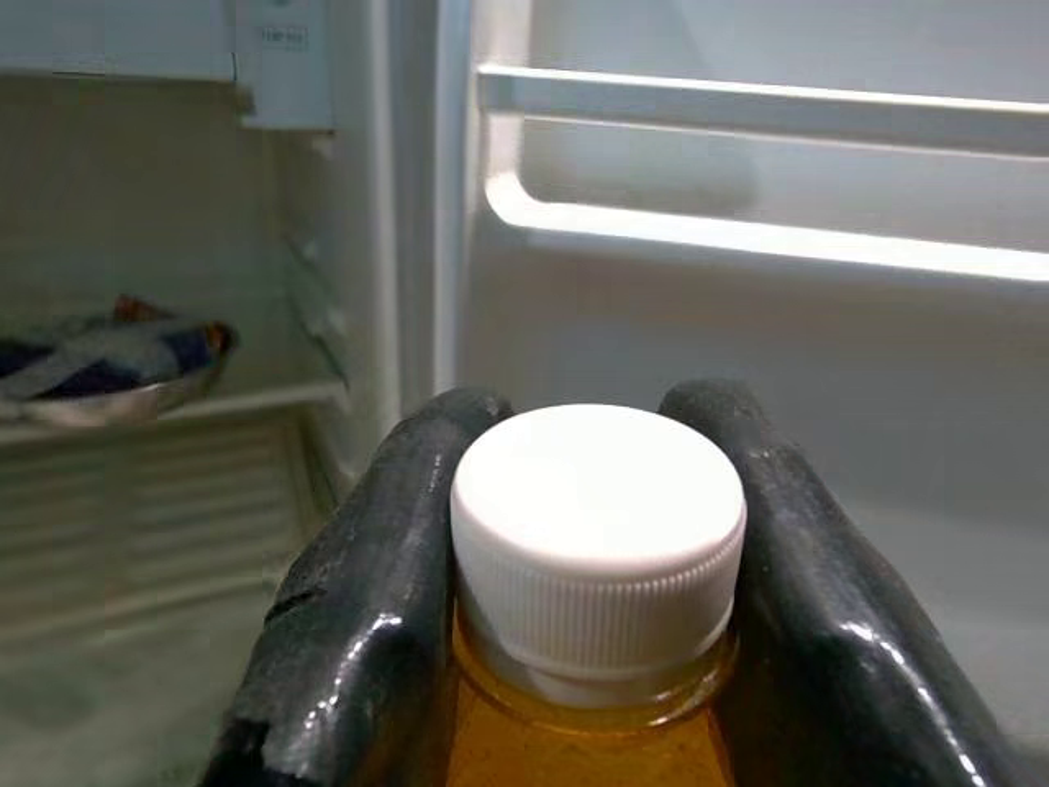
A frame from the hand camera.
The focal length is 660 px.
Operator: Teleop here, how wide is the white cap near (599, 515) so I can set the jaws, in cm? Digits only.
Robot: 2.7
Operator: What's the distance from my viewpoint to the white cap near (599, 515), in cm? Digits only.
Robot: 6.1
